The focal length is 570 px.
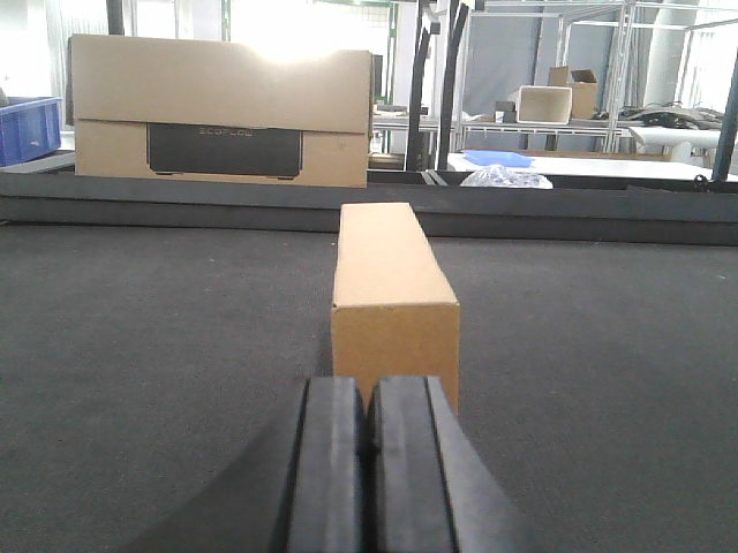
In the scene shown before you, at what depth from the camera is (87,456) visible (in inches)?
14.80

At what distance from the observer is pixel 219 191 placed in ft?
2.974

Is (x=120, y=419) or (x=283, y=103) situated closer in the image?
(x=120, y=419)

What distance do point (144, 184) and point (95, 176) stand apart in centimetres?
9.2

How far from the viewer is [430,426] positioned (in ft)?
0.330

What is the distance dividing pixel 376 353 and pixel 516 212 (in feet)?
2.256

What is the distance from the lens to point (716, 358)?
1.804ft

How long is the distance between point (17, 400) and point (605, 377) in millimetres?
484

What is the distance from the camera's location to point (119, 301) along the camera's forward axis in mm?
628

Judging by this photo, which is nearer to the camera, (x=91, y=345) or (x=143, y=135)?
(x=91, y=345)

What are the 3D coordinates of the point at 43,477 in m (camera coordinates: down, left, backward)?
(0.139, 0.194, -0.355)

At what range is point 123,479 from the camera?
358mm

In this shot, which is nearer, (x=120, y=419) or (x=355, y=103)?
(x=120, y=419)

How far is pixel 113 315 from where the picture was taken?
23.32 inches

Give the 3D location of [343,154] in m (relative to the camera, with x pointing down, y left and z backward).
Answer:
(-0.177, 0.025, -1.025)

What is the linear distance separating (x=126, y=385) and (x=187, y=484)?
14.1cm

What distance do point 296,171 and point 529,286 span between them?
0.485 metres

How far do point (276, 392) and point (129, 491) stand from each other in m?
0.138

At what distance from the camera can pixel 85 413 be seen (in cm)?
42.3

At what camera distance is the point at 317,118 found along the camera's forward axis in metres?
0.996

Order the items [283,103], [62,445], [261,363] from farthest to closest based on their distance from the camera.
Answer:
[283,103] → [261,363] → [62,445]

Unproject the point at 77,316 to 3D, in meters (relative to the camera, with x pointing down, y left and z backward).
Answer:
(0.064, 0.285, -0.585)

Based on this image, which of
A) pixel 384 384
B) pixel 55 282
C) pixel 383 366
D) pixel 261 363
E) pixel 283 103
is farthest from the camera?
pixel 283 103
